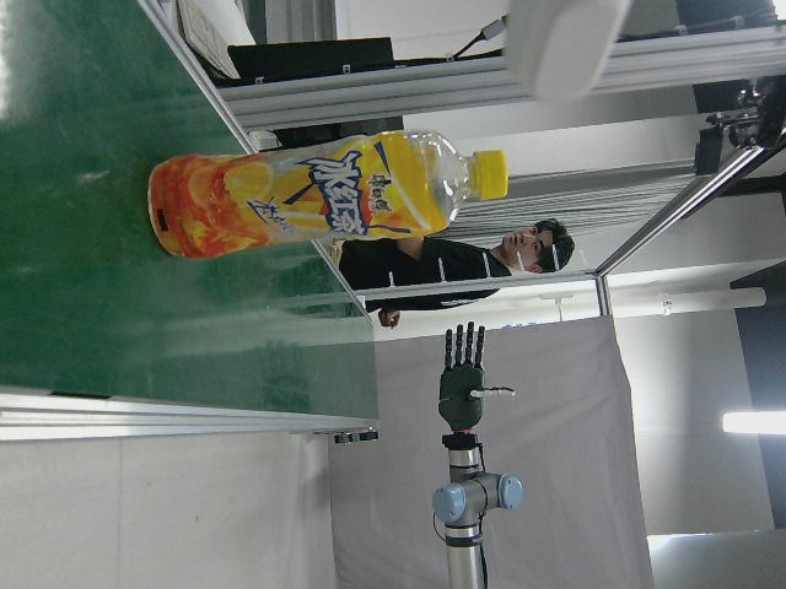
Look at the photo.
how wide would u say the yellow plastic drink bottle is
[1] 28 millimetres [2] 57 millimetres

[2] 57 millimetres

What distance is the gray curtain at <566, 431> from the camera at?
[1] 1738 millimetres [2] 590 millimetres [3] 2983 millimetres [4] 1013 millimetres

[1] 1738 millimetres

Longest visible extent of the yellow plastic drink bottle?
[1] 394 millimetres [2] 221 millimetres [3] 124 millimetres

[2] 221 millimetres

